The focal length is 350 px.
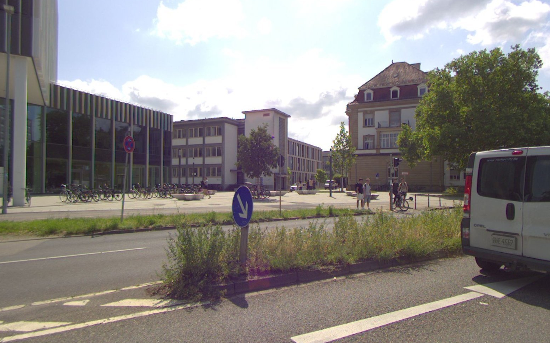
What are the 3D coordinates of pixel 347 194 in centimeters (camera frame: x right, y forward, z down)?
(661, 3196, 201)

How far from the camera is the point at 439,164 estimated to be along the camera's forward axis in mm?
54096

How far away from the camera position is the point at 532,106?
1517 inches

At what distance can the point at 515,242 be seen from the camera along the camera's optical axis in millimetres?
4637

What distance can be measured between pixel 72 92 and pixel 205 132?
81.8 feet

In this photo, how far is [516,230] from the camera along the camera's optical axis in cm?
458

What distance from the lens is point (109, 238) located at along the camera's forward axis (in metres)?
9.15

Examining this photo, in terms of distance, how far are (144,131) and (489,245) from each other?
43078 millimetres

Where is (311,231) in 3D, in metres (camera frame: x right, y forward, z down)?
(0.63, 6.02, 1.00)

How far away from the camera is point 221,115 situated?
181 ft

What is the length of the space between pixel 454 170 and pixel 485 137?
34.7m

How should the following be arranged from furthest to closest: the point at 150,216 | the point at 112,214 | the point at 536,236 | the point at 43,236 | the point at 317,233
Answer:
the point at 112,214
the point at 150,216
the point at 43,236
the point at 317,233
the point at 536,236

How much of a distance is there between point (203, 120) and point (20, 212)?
145 feet

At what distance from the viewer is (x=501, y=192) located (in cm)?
488

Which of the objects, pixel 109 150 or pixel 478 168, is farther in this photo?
pixel 109 150

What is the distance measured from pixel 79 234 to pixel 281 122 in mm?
52556

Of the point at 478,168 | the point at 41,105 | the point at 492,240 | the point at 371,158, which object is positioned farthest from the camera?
the point at 371,158

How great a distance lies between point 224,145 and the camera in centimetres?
5642

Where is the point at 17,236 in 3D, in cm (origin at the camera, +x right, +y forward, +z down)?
(-718, 961, 176)

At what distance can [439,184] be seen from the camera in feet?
177

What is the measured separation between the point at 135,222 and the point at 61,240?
2774mm

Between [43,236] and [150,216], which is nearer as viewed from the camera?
[43,236]

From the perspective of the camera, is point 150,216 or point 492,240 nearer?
point 492,240
